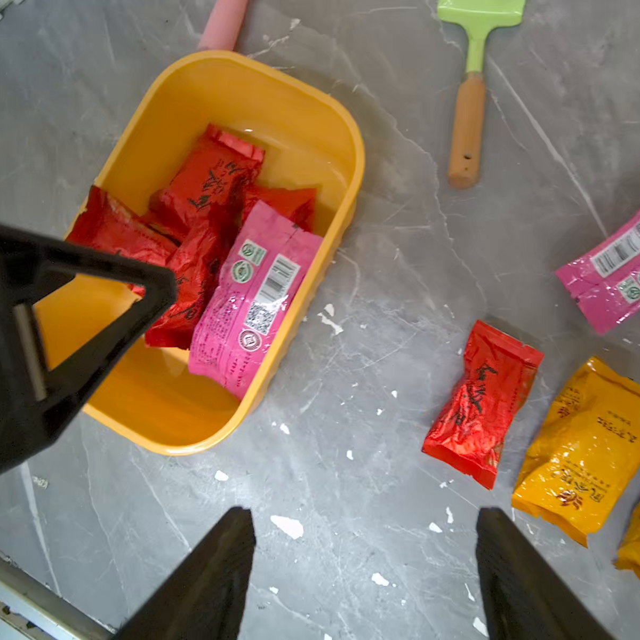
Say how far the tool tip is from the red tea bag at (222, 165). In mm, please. Distance from the fingertips to the red tea bag at (222, 165): 271 mm.
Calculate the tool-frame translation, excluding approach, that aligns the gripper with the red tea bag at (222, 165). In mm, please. The alignment correction needed for the red tea bag at (222, 165) in the end effector's frame is 108 mm left and 64 mm up.
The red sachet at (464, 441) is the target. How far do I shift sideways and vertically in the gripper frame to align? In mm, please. To center the red sachet at (464, 441) on the tool axis, the gripper moves 73 mm right and 92 mm down.
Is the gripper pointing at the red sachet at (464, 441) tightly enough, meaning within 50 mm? no
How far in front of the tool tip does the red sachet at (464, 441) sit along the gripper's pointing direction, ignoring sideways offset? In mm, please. To be level with the red sachet at (464, 441), the gripper must still advance 127 mm.
